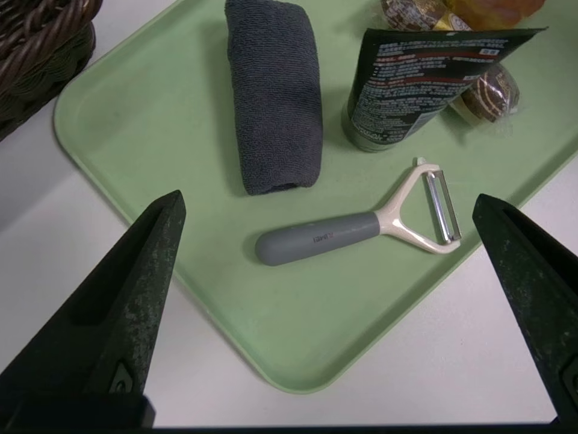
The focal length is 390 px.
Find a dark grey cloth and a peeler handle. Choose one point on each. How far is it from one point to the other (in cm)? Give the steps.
Dark grey cloth: at (273, 49), depth: about 23.5 cm
Peeler handle: at (289, 245), depth: about 25.5 cm
Difference across the image: about 12.1 cm
Depth difference = 25.5 - 23.5 = 2.0 cm
Total distance = sqrt(difference across the image^2 + depth difference^2) = sqrt(12.1^2 + 2.0^2) = 12.3 cm
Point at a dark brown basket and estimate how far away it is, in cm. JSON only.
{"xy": [2, 49], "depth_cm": 17.2}
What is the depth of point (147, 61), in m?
0.274
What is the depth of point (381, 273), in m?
0.280
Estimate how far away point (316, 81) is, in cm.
25.0
